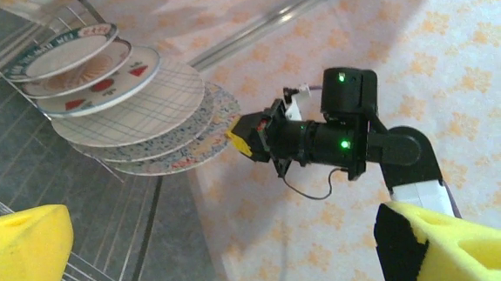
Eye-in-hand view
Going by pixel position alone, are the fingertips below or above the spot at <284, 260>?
above

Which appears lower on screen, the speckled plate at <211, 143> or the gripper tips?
the gripper tips

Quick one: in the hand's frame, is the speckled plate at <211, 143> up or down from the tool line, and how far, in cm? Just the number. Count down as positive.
22.7

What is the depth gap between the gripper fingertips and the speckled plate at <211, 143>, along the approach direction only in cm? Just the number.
37.4

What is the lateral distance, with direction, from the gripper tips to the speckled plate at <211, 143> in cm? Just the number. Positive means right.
-1.7

